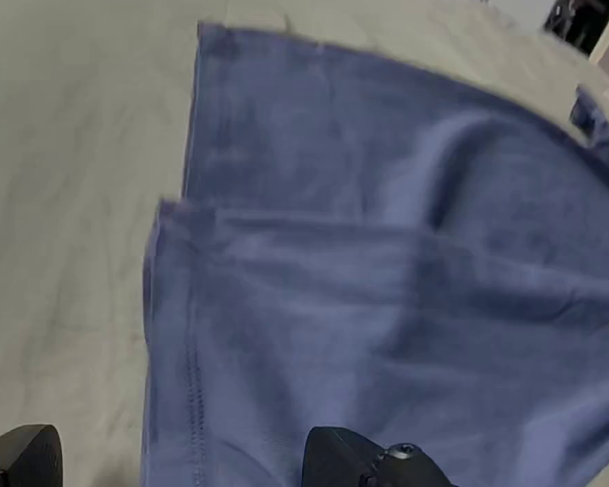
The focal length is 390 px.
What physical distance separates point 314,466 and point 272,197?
0.428 feet

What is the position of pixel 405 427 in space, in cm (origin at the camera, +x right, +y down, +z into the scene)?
(4.6, 7.5, 15.3)

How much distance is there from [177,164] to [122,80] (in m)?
0.092

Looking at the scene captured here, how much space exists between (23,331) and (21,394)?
0.026m

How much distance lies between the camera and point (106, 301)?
14.0cm

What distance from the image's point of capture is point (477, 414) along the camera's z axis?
0.543 feet

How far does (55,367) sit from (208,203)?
10.3cm

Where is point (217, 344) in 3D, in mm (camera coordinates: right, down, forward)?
(-32, 39, 143)

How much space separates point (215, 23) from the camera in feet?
1.006

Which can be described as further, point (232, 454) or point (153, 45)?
point (153, 45)

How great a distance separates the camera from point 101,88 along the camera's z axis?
216mm

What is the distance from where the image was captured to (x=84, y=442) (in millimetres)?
107

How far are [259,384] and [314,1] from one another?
1.403ft

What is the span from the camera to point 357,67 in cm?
31.9

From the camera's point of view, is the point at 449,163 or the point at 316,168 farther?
the point at 449,163

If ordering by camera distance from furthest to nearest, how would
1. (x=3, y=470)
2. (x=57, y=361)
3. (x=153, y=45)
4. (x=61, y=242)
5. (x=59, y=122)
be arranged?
1. (x=153, y=45)
2. (x=59, y=122)
3. (x=61, y=242)
4. (x=57, y=361)
5. (x=3, y=470)

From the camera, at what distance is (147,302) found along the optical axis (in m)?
0.145

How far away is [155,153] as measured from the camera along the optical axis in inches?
7.65

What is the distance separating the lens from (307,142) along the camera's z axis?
0.234 meters

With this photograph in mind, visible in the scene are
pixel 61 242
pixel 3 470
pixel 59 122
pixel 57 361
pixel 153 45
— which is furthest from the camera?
pixel 153 45

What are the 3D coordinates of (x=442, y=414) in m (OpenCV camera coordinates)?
(0.065, 0.072, 0.160)

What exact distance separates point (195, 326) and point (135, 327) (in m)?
0.024

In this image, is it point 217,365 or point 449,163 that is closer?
point 217,365
